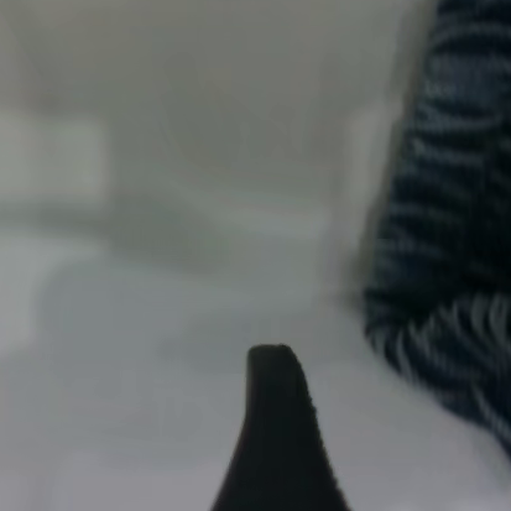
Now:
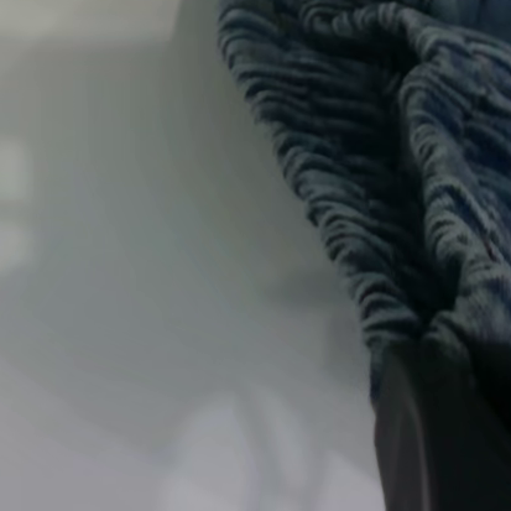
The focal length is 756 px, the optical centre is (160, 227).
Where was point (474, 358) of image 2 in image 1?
on the gripper
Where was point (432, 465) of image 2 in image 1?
on the gripper
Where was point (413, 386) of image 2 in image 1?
on the gripper
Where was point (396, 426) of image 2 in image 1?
on the gripper
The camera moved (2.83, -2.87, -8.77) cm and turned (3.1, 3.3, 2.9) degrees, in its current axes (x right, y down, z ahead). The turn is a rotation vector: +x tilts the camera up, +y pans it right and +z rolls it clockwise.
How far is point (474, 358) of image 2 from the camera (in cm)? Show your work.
Match in image 1: it moves with the camera, so can't triangulate
Depth: about 11.9 cm
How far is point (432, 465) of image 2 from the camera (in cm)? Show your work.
Match in image 1: it moves with the camera, so can't triangulate
Depth: about 9.0 cm
